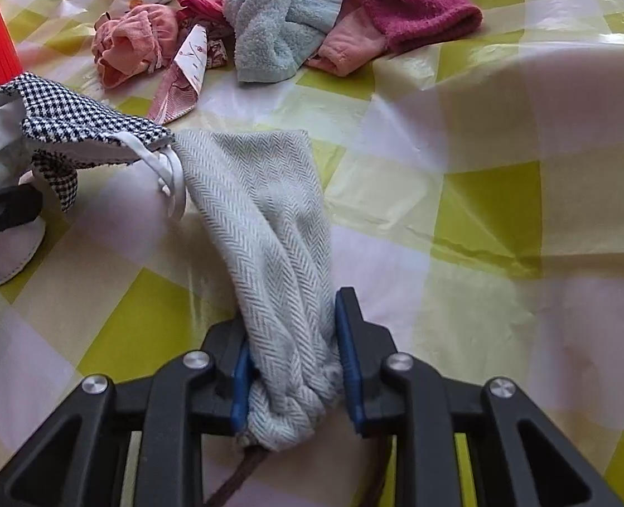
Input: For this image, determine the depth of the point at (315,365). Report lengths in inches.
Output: 3.8
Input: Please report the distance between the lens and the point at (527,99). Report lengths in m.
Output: 0.127
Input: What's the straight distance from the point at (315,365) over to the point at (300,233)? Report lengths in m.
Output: 0.045
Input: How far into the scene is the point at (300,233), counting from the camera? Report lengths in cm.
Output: 11.8
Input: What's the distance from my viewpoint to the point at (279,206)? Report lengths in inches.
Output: 4.7
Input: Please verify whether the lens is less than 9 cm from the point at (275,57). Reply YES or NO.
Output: NO
